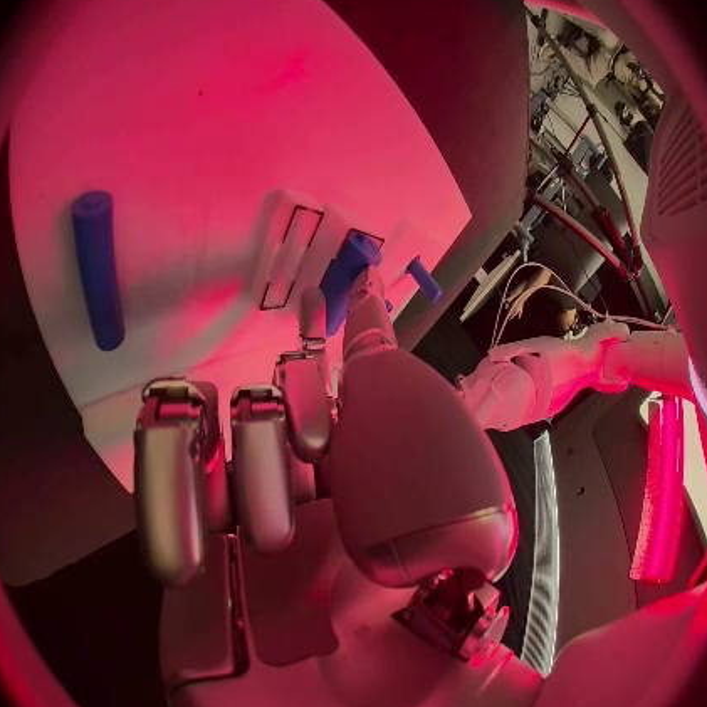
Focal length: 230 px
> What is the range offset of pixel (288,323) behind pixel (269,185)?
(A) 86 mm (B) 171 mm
A
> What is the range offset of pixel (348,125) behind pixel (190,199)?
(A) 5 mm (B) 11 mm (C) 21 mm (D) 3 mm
C
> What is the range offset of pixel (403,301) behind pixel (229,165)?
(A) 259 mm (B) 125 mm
A
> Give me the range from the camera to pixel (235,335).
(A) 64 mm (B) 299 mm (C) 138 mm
C
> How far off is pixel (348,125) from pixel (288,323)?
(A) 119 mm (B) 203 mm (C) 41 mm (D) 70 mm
A
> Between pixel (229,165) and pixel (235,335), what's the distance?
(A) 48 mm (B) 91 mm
B
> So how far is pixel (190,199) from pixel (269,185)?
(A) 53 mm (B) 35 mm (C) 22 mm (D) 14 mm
B
